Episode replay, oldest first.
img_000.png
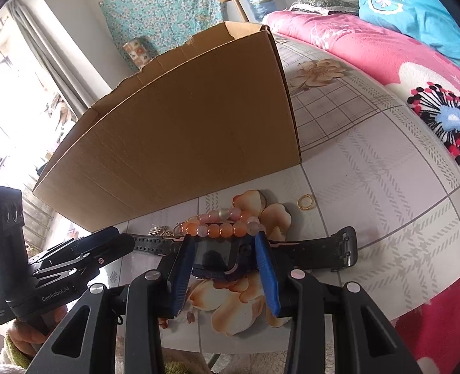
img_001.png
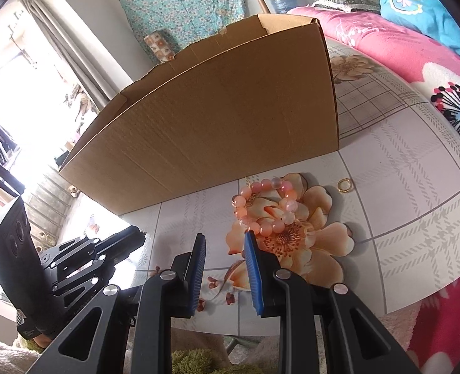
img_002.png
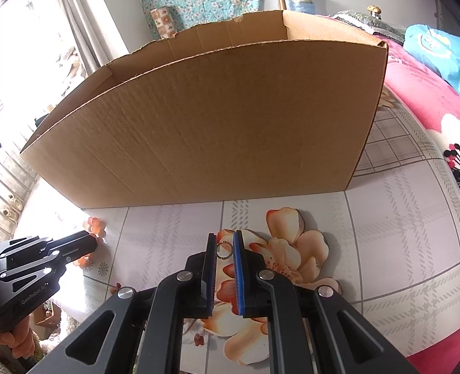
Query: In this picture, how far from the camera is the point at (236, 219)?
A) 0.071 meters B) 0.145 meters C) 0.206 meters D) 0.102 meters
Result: B) 0.145 meters
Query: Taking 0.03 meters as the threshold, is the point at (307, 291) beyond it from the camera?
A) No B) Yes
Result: B) Yes
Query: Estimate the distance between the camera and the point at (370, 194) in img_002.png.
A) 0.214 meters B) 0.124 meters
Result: B) 0.124 meters
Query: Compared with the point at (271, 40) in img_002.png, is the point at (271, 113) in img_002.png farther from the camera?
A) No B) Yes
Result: A) No
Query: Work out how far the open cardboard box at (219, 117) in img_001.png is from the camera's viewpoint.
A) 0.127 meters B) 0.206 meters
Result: A) 0.127 meters
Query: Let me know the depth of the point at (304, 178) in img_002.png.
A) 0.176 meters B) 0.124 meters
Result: B) 0.124 meters
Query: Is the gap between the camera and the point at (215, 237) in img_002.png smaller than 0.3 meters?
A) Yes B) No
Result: A) Yes
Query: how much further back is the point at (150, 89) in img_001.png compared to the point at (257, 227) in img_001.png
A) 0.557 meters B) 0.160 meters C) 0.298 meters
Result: B) 0.160 meters
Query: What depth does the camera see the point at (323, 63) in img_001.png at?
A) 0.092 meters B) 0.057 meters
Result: A) 0.092 meters
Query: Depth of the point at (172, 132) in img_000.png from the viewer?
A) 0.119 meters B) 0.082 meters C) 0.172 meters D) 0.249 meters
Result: A) 0.119 meters
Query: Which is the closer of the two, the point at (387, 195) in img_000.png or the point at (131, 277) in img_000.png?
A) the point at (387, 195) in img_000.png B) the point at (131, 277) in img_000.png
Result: A) the point at (387, 195) in img_000.png
